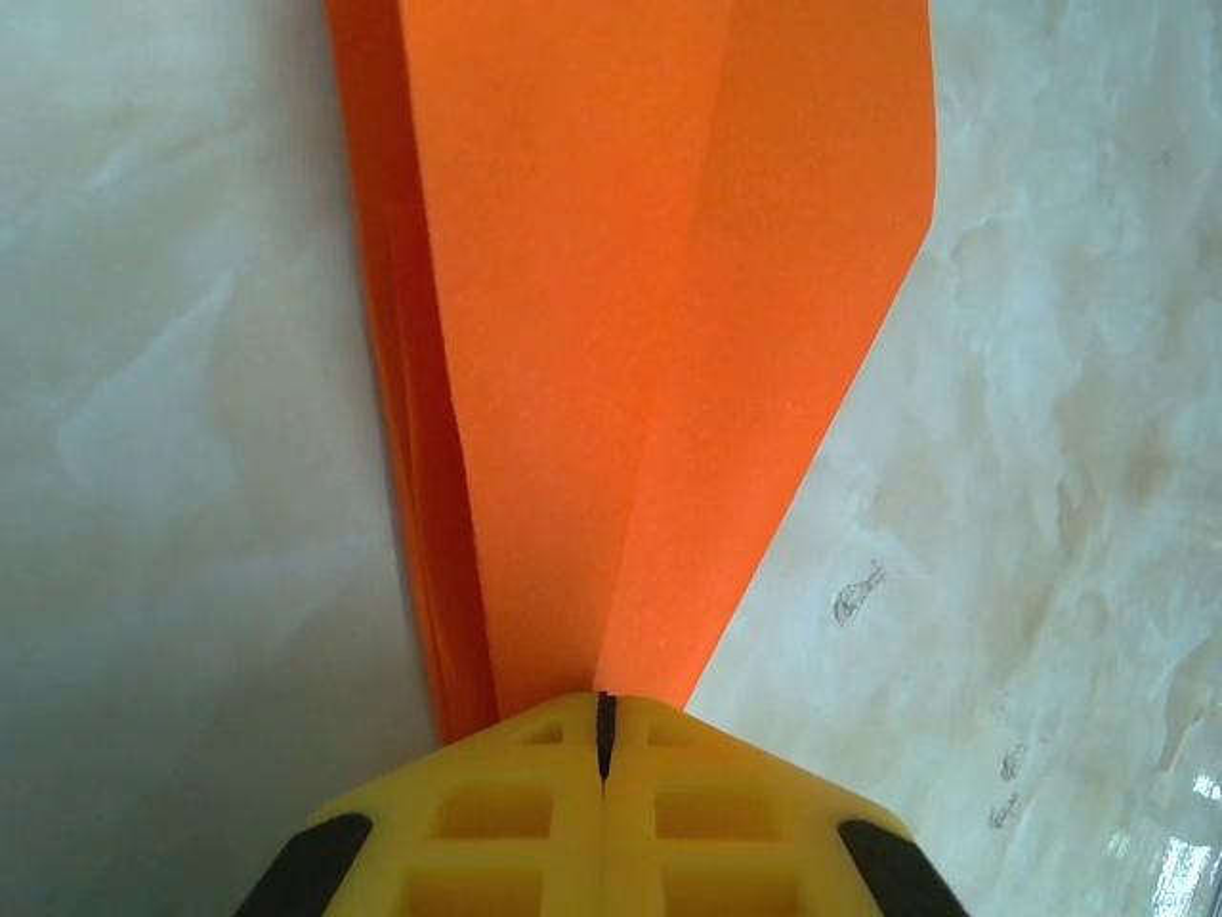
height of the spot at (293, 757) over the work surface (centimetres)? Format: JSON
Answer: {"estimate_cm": 0.0}
